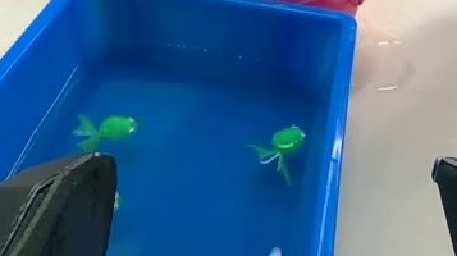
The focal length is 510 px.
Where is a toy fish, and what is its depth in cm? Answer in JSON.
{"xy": [115, 128], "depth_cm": 31.4}
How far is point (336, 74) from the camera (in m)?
0.289
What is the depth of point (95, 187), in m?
0.085
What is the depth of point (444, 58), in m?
0.448
